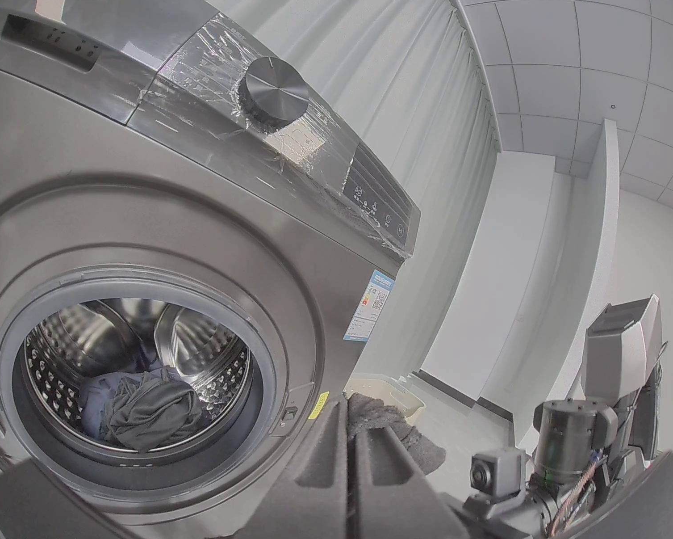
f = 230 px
The point at (x=328, y=204) and the point at (x=282, y=337): distance? In centimeters, please.
15.9
The point at (x=328, y=351) and the point at (x=504, y=90): distance? In centimeters, please.
274.4
The point at (x=553, y=242) and the point at (x=419, y=142): distance? In centimeters, please.
194.0
